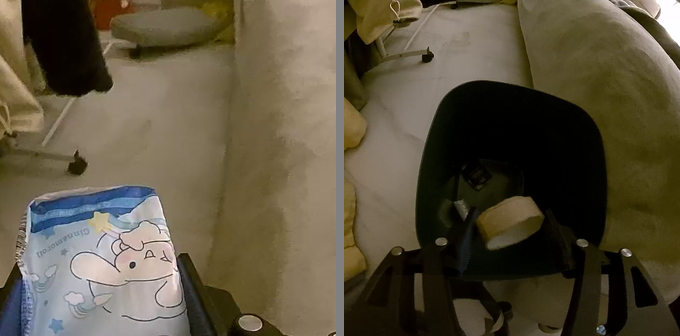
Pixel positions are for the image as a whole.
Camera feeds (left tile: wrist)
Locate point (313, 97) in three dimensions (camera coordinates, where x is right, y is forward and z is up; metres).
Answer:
(0.170, 0.343, 0.079)

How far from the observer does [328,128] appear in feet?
0.985

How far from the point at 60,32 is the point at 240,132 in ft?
1.184

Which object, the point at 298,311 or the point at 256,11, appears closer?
the point at 298,311

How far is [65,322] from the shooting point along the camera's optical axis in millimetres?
88

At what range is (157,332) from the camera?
92mm

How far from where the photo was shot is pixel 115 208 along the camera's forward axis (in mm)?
119

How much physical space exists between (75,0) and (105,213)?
47.9cm

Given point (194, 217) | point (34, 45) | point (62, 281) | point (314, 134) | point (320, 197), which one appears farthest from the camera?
point (194, 217)

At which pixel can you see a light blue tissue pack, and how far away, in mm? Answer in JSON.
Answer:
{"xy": [104, 286], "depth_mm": 98}

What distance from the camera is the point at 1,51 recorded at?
44.5 cm

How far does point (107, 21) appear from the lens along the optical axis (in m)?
1.428

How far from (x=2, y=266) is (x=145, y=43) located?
3.134 feet

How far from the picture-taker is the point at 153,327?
0.092 m

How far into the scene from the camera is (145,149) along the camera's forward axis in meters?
0.887

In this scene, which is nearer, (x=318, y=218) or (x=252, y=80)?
(x=318, y=218)

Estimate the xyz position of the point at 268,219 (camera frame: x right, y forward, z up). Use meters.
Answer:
(0.089, 0.274, -0.043)

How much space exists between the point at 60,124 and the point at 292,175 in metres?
0.826
